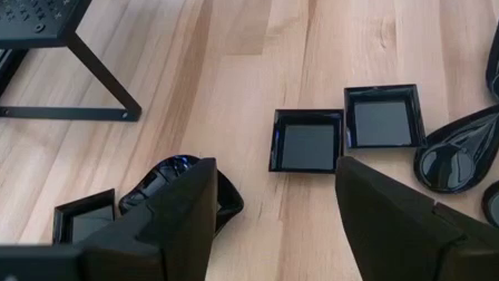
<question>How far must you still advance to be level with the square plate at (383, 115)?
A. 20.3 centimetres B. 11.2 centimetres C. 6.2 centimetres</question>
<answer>A.</answer>
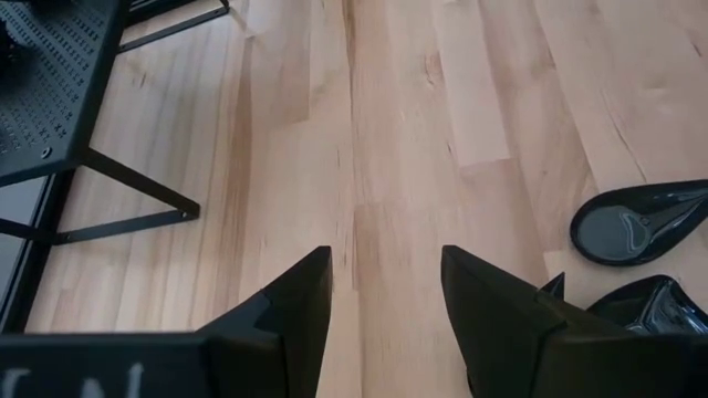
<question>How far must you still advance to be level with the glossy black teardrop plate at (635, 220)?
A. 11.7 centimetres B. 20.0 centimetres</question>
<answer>A.</answer>
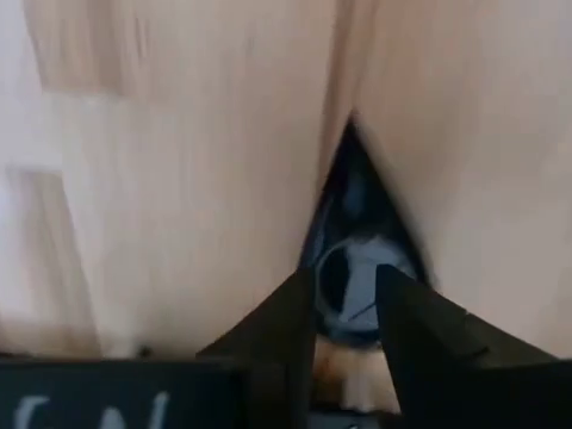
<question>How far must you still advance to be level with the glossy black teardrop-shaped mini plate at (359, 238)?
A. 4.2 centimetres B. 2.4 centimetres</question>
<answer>B.</answer>
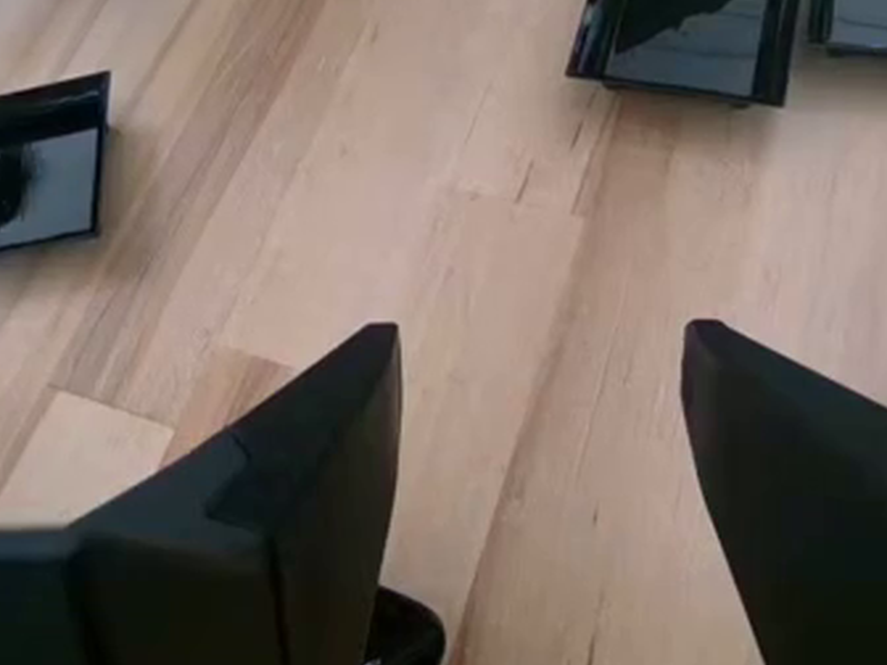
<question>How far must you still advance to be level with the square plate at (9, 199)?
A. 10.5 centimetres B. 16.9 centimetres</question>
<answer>B.</answer>
